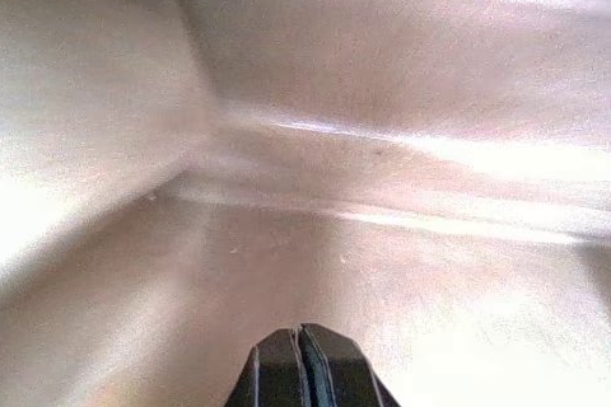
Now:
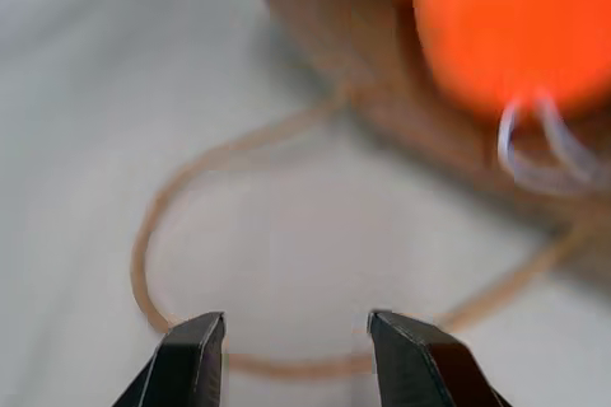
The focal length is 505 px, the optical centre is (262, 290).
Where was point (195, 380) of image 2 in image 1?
on the gripper
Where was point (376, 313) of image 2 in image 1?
on the gripper
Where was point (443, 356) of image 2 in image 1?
on the gripper
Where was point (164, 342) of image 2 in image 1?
on the gripper
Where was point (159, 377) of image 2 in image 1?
on the gripper
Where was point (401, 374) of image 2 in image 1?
on the gripper
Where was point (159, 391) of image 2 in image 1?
on the gripper
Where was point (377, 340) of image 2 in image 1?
on the gripper
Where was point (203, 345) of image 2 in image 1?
on the gripper
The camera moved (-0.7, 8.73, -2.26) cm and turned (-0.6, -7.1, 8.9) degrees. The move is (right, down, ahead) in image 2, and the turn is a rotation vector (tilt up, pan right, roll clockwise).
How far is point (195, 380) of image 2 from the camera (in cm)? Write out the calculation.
Same point in image 1: it moves with the camera, so can't triangulate
Depth by eye ≈ 7.0 cm
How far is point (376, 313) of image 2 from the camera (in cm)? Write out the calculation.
Same point in image 1: it moves with the camera, so can't triangulate
Depth by eye ≈ 9.7 cm
